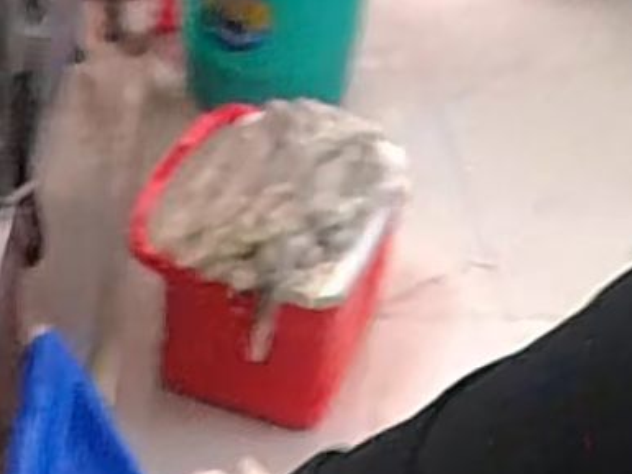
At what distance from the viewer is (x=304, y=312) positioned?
3.604ft

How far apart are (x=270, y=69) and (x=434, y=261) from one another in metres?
0.42

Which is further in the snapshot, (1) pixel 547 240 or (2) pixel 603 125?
(2) pixel 603 125

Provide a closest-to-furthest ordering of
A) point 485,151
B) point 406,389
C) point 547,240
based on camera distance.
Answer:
point 406,389 → point 547,240 → point 485,151

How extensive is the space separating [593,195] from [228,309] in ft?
2.27

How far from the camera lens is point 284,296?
1079 mm

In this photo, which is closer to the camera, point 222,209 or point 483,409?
point 483,409

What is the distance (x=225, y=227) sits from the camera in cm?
105.8

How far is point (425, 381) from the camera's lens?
4.193ft

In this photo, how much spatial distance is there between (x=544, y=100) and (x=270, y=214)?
857 mm

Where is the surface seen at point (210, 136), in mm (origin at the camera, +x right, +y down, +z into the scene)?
(-123, -117, 1258)

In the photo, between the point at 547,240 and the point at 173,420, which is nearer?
the point at 173,420

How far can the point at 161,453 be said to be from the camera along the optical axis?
4.259 ft

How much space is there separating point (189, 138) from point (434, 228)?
0.40 meters

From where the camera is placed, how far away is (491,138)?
172.1 centimetres

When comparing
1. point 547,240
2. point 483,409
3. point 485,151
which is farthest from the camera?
point 485,151

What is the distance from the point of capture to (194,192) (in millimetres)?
1160

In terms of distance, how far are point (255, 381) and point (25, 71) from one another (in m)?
0.57

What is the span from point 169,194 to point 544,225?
585mm

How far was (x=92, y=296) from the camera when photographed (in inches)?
47.31

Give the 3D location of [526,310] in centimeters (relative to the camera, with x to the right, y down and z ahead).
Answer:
(26.0, 9.3, 135.8)

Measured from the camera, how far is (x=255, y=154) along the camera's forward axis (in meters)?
1.16

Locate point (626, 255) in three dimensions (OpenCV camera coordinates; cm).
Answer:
(41.2, 2.5, 146.9)
